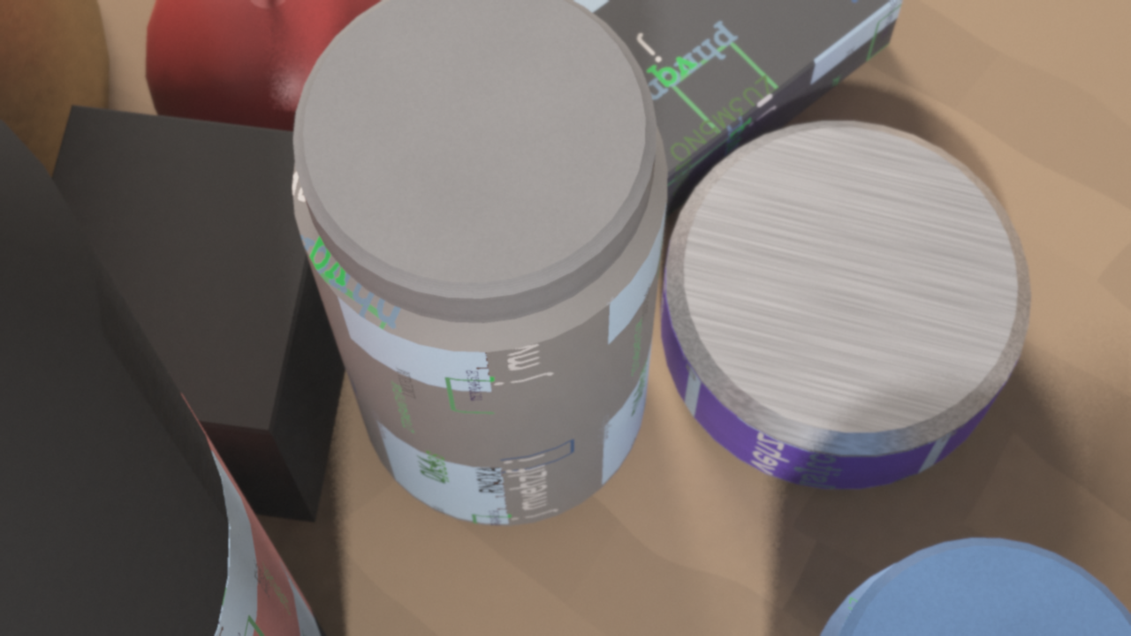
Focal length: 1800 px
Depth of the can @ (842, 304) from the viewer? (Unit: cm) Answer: It's 41.2cm away.
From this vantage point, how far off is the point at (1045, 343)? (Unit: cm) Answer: Estimated at 44.6cm.
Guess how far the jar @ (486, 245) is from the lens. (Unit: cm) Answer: Roughly 30.4cm from the viewpoint.
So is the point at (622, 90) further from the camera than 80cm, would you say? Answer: No.
